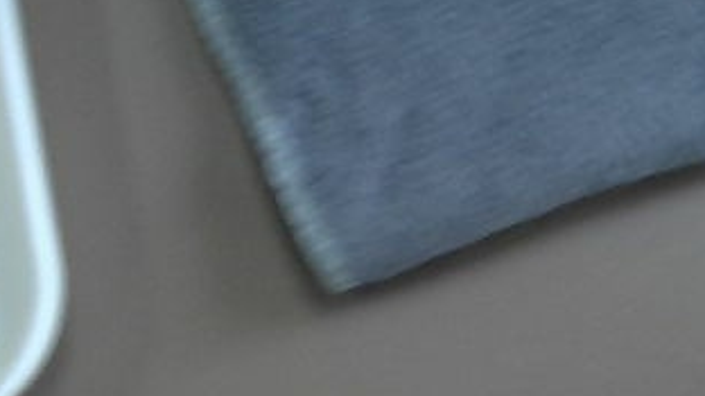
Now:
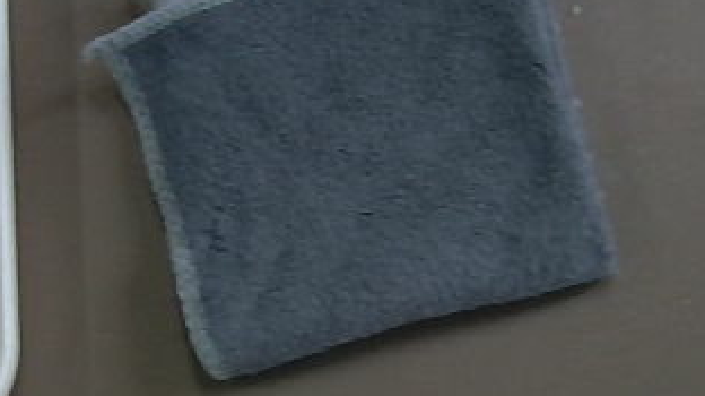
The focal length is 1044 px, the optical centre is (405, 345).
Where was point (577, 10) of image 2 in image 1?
out of view
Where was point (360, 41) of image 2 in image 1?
out of view
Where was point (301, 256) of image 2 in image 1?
[430, 118]
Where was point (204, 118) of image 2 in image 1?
out of view
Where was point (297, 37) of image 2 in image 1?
out of view
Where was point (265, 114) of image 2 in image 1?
out of view
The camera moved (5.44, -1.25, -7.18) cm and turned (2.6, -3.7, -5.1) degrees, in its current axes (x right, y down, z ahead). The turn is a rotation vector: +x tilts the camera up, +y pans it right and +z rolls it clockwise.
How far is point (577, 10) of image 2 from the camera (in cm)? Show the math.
Match in image 1: out of view, so can't triangulate
Estimated depth ~ 31.3 cm
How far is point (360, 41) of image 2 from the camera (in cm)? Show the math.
Match in image 1: out of view, so can't triangulate
Estimated depth ~ 30.8 cm
